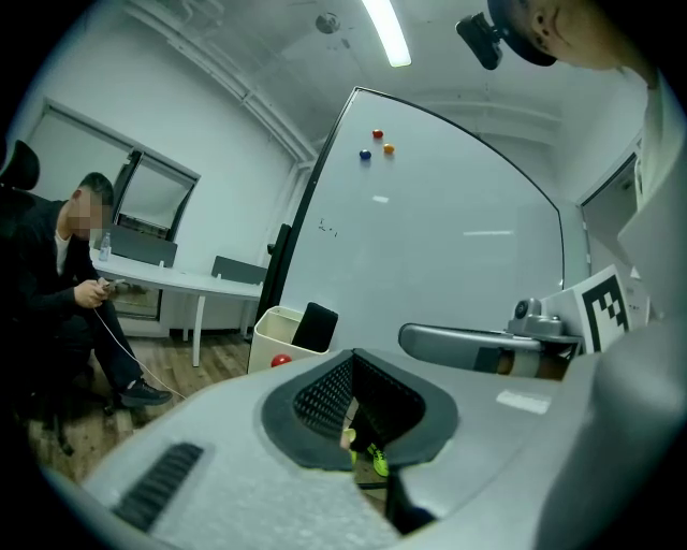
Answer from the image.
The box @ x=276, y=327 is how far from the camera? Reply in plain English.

Estimated at 27 cm.

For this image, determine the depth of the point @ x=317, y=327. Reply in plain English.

Estimated at 24 cm.

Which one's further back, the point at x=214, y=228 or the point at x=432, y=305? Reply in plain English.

The point at x=214, y=228 is the farther one.

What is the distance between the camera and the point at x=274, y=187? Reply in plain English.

It's 212 cm away.

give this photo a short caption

fisheye view of an office with a whiteboard

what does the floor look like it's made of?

it looks like wood or wood-effect planks.

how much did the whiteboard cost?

can't tell from the photo

